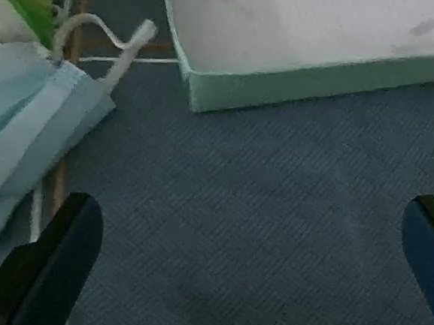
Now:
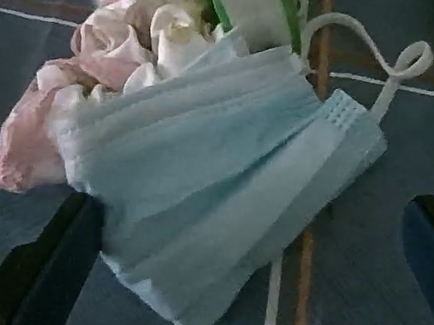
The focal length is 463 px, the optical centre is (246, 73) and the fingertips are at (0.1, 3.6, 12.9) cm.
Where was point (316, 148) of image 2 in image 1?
[47, 104]
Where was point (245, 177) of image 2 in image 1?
out of view
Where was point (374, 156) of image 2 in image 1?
[104, 110]
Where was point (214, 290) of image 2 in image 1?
out of view
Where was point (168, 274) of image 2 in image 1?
out of view
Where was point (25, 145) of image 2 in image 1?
out of view
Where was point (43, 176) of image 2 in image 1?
out of view
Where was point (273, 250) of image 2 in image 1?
[27, 182]
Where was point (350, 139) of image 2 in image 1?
[75, 96]
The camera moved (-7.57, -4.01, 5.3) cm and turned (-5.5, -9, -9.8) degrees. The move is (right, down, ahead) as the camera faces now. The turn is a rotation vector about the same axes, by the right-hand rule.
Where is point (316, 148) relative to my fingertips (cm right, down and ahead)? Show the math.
In image 1: (47, 104)
Lens distortion: too large to triangulate
Estimated depth ≈ 13.3 cm
Right of the camera = (x - centre x) × depth / focal length = (316 - 246) × 13.3 / 463 = 2.0 cm
Down from the camera = (y - centre y) × depth / focal length = (148 - 73) × 13.3 / 463 = 2.2 cm
From the fingertips = (right, down, depth) - fingertips = (2.0, 2.2, 13.3) - (0.1, 3.6, 12.9) = (1.9, -1.4, 0.4) cm
Between the fingers? maybe
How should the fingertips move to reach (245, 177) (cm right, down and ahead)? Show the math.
In image 1: out of view, so can't triangulate
Estimated depth ≈ 12.5 cm
Right of the camera = (x - centre x) × depth / focal length = (245 - 246) × 12.5 / 463 = 0.0 cm
Down from the camera = (y - centre y) × depth / focal length = (177 - 73) × 12.5 / 463 = 2.8 cm
From the fingertips = (right, down, depth) - fingertips = (0.0, 2.8, 12.5) - (0.1, 3.6, 12.9) = (-0.1, -0.8, -0.4) cm
Between the fingers? yes
